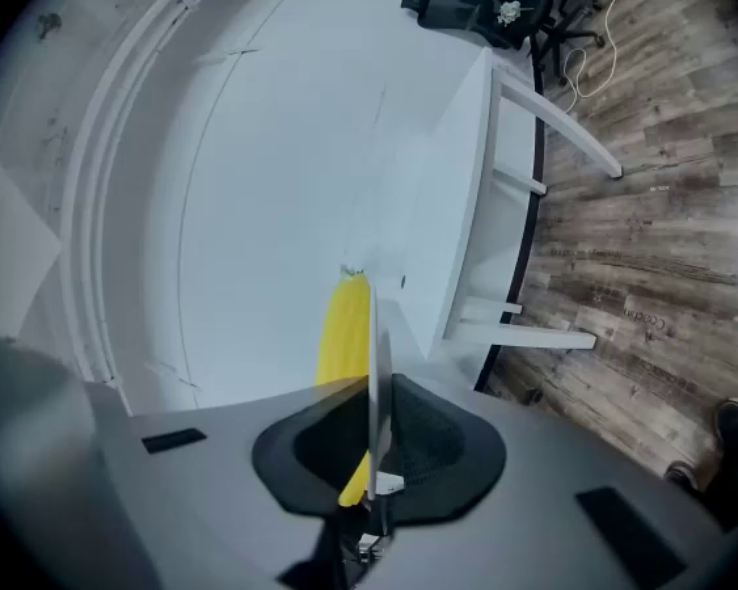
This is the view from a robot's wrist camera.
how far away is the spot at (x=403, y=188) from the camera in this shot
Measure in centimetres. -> Around 95.6 centimetres
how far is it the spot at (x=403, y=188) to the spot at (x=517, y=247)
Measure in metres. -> Around 0.800 metres
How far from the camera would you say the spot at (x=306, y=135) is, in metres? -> Around 0.884 metres
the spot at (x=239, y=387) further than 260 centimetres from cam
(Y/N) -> N
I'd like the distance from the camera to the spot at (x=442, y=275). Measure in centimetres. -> Around 46.6 centimetres
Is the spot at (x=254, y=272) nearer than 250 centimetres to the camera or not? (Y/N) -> Y
